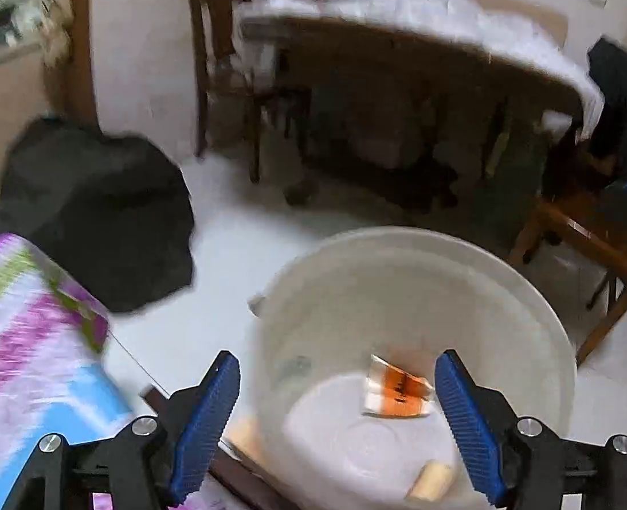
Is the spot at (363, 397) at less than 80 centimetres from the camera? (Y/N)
Y
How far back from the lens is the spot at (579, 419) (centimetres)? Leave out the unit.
69.3
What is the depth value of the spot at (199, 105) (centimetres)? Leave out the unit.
153.0
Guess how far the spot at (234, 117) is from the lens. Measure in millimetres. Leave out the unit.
1758
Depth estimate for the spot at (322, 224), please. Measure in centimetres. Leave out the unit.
130.6
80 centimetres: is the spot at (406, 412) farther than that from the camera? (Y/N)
N
